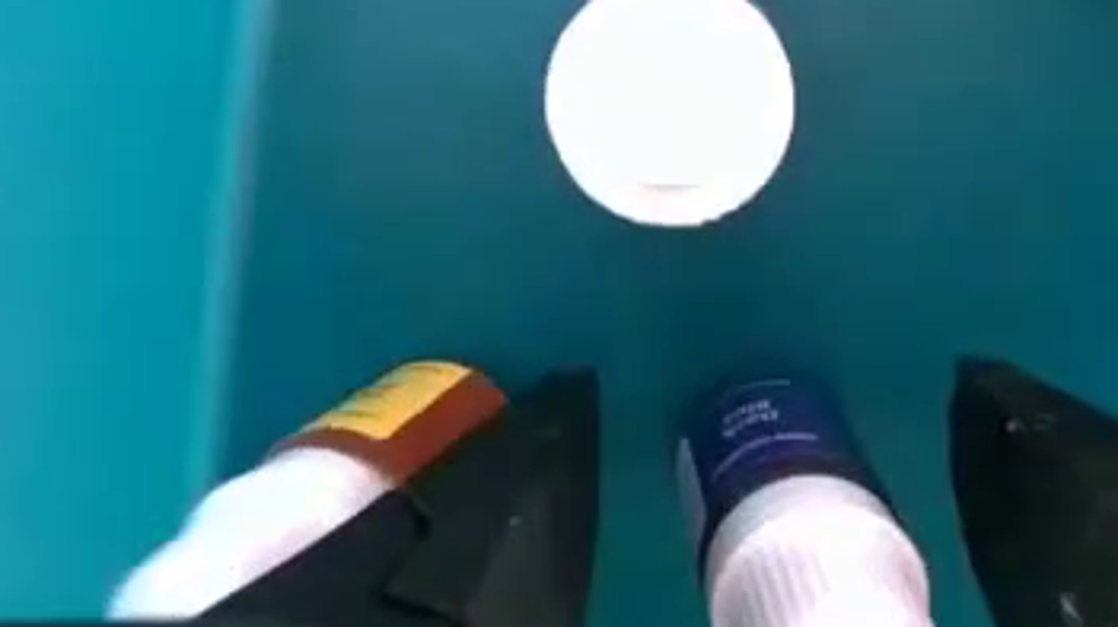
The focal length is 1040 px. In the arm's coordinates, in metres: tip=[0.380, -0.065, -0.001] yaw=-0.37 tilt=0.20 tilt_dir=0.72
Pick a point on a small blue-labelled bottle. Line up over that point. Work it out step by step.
Small blue-labelled bottle: at (797, 552)
Going straight down, the gripper lands at: (766, 387)
Gap right in the picture ≈ -0.003 m
Gap up in the picture ≈ -0.002 m
Picture right, in the arm's axes = (cos(yaw), sin(yaw)) = (cos(-0.37), sin(-0.37)) = (0.932, -0.362)
Picture up, in the arm's axes = (-sin(yaw), cos(yaw)) = (0.362, 0.932)
Move = gap right × picture right + gap up × picture up = -0.003 × (0.932, -0.362) + (-0.002) × (0.362, 0.932) = (-0.004, -0.001) m
Goal = tip + move = (0.380, -0.065) + (-0.004, -0.001) = (0.376, -0.066) m
Distance to move = √((-0.004)² + (-0.001)²) = 0.004 m
Lined up already (within 0.02 m)? 0.004 < 0.02, so yes
